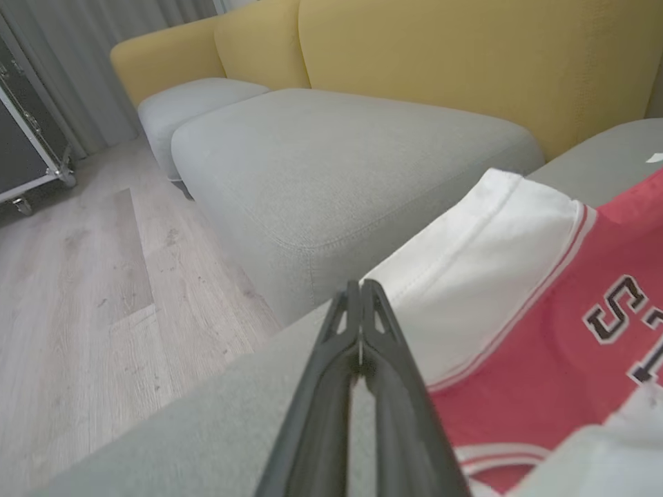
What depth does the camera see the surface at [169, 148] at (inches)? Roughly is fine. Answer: 56 in
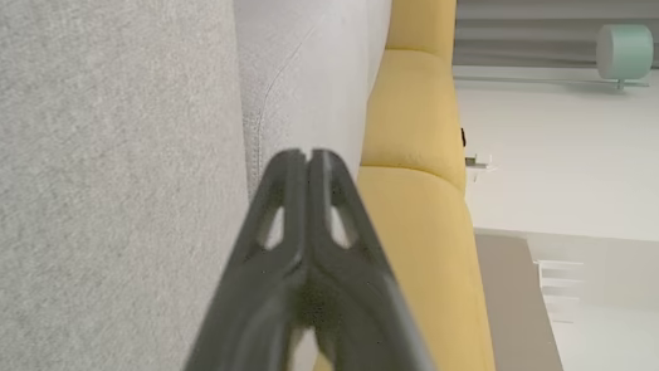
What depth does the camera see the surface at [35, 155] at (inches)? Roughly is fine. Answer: 7 in
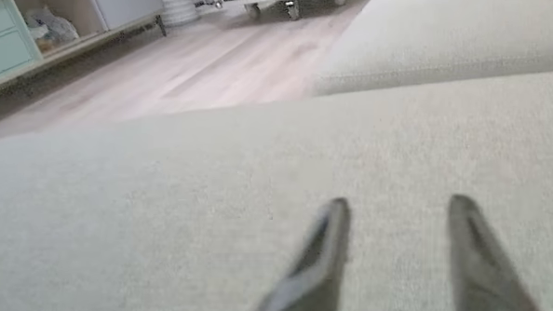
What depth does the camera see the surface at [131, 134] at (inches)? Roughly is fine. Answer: 20 in
